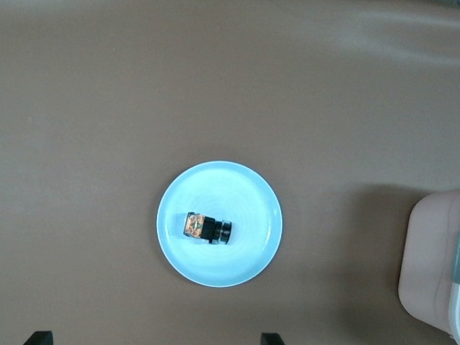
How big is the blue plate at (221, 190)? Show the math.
True span: about 18.7 cm
Edge pixels: (219, 161), (219, 287)
Apparent span = 287 - 161 = 126 px
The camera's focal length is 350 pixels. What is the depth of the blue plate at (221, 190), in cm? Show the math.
Depth = focal length * true span / apparent span = 350 * 18.7 / 126 = 51.9 cm
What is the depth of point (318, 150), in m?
0.544
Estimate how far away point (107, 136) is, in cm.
53.0
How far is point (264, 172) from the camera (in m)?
0.540
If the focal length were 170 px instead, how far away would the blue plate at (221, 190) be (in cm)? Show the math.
Depth = focal length * true span / apparent span = 170 * 18.7 / 126 = 25.2 cm
